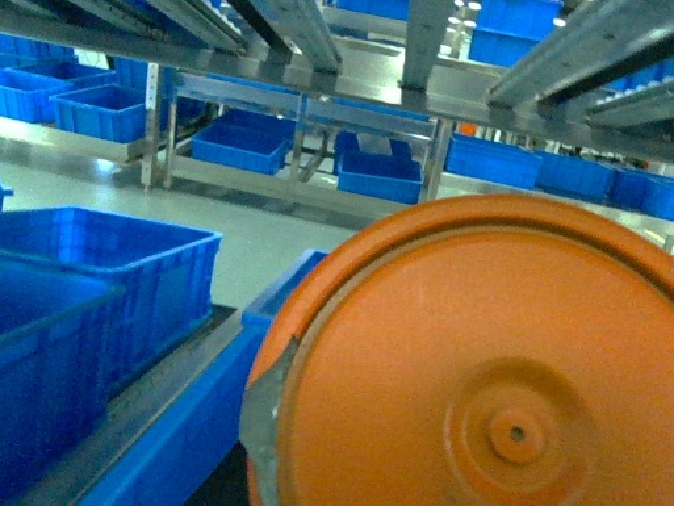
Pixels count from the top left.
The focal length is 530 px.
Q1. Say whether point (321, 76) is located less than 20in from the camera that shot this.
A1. no

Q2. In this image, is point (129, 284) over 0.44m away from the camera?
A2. yes

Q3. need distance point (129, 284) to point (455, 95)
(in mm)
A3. Somewhere around 593mm.

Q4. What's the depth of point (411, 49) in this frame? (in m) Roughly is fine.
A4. Its depth is about 0.65m.

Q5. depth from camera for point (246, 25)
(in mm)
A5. Looks like 872mm.

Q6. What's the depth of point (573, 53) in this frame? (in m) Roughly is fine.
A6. Its depth is about 0.52m.

